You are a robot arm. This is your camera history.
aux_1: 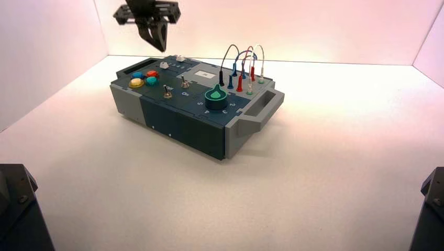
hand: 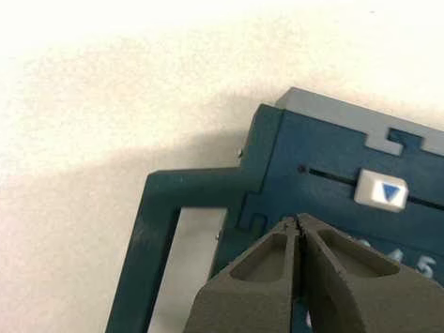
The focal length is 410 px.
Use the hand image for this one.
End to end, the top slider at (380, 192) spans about 2.3 cm.
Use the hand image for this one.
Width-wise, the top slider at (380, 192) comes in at 1.4 cm.
